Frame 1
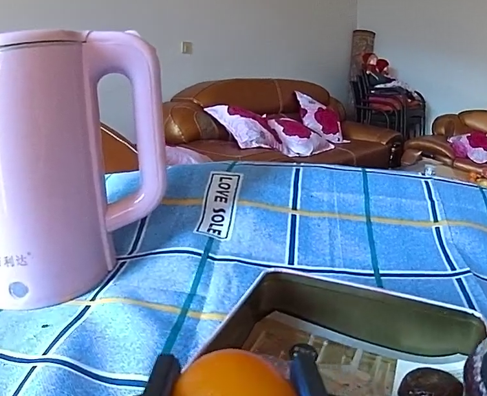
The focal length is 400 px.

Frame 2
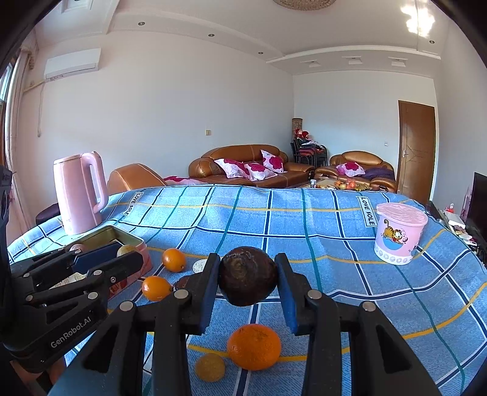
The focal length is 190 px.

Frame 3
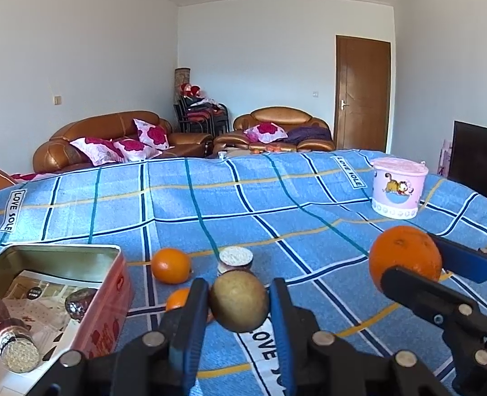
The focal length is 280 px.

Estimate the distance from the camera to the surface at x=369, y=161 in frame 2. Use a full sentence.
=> The surface at x=369, y=161 in frame 2 lies at roughly 2.92 m from the camera.
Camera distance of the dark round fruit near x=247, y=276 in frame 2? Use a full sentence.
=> Seen from the camera, the dark round fruit near x=247, y=276 in frame 2 lies at a depth of 0.10 m.
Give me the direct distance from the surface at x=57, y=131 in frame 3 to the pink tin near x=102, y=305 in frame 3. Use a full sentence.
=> Measured in 3D, the distance from the surface at x=57, y=131 in frame 3 to the pink tin near x=102, y=305 in frame 3 is 2.81 m.
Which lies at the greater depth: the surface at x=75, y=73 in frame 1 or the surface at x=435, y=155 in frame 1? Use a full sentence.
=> Comparing the surface at x=435, y=155 in frame 1 and the surface at x=75, y=73 in frame 1, the more distant object is the surface at x=435, y=155 in frame 1.
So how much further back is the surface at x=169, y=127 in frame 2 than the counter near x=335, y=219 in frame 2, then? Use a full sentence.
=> Along the viewing axis, the surface at x=169, y=127 in frame 2 lies beyond the counter near x=335, y=219 in frame 2 by 1.89 m.
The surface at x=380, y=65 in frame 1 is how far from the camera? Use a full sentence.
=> The estimated depth of the surface at x=380, y=65 in frame 1 from the camera is 3.89 m.
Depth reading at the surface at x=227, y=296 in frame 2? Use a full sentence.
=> From the lens, the surface at x=227, y=296 in frame 2 is about 0.10 m away.
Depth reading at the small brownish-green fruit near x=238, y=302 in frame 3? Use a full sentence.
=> The range from the camera to the small brownish-green fruit near x=238, y=302 in frame 3 is 0.11 m.
